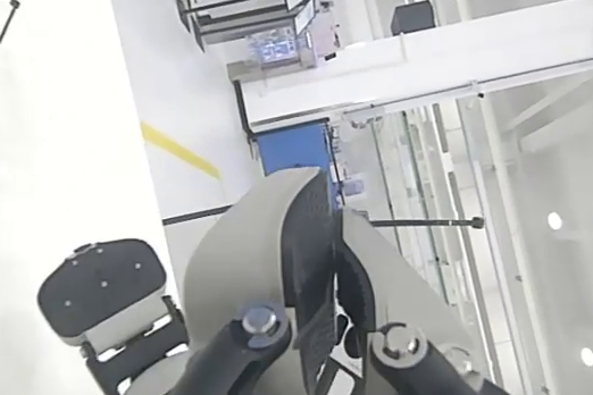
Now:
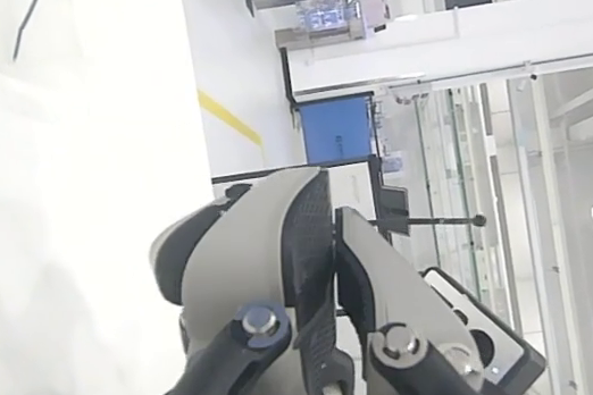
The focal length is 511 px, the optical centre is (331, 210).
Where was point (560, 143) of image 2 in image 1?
[512, 156]
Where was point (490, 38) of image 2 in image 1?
[436, 60]
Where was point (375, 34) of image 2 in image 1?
[326, 62]
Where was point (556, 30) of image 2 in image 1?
[496, 50]
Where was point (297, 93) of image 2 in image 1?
[253, 124]
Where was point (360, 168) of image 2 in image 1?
hidden
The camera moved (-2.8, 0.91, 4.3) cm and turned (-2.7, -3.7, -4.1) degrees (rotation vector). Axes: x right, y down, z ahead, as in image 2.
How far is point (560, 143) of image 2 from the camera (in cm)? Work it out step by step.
Match in image 1: (512, 156)
Lens distortion: small
With the camera's turn undone = (512, 156) rotated by (2.7, 3.7, 4.1) degrees = (556, 145)
Disparity in x = 556 − 560 = -4 px, too small to triangulate
Depth by eye ≈ 492.4 cm
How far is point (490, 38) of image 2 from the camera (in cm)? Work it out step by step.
Match in image 1: (436, 60)
Lens distortion: small
With the camera's turn undone = (436, 60) rotated by (2.7, 3.7, 4.1) degrees = (484, 40)
Disparity in x = 484 − 490 = -6 px, too small to triangulate
Depth by eye ≈ 372.9 cm
